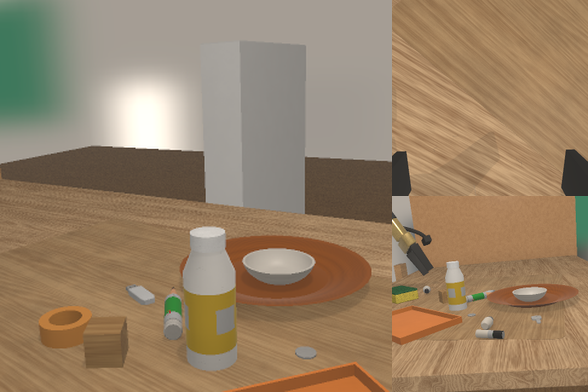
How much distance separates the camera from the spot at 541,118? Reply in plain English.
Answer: Roughly 175 mm from the viewpoint.
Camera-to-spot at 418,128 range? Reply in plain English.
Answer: Around 141 mm.
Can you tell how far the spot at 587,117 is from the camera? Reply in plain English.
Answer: Around 192 mm.
